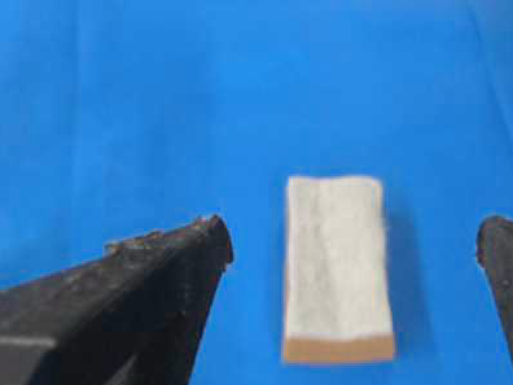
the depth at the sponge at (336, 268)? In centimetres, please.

44.9 centimetres

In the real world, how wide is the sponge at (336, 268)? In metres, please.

0.055 metres

